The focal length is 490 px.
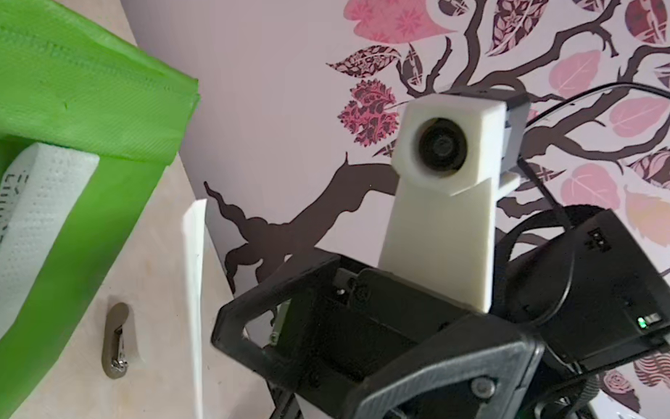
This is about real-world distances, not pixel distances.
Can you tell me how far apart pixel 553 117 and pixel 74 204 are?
70.5 cm

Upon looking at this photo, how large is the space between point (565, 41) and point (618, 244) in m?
0.543

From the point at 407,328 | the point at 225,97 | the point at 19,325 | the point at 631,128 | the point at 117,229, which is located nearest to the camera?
the point at 19,325

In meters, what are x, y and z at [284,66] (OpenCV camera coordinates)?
(-0.087, -0.206, 0.800)

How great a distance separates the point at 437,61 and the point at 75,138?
684 mm

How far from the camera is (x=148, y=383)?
453mm

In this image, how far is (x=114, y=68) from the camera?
138 millimetres

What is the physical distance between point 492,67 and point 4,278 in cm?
71.9

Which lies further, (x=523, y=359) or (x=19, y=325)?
(x=523, y=359)

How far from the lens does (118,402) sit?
0.400 m

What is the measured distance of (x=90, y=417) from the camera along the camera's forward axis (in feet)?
1.174

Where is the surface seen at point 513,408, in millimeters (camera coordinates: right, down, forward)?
(62, 69, 195)

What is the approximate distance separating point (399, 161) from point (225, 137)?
2.093 ft

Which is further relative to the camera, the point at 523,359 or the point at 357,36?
the point at 357,36

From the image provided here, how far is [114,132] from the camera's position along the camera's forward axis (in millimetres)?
151

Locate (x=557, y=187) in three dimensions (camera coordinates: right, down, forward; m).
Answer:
(0.275, -0.019, 0.755)

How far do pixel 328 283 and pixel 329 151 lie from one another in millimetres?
570

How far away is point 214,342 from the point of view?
0.177 metres

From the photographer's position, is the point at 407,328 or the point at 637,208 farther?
the point at 637,208

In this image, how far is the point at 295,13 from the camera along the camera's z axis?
0.794 m

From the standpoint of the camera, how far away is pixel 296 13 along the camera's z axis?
79.4cm

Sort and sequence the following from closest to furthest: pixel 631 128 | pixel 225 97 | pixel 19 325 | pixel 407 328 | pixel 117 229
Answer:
pixel 19 325
pixel 117 229
pixel 407 328
pixel 631 128
pixel 225 97

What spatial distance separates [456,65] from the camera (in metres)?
0.766
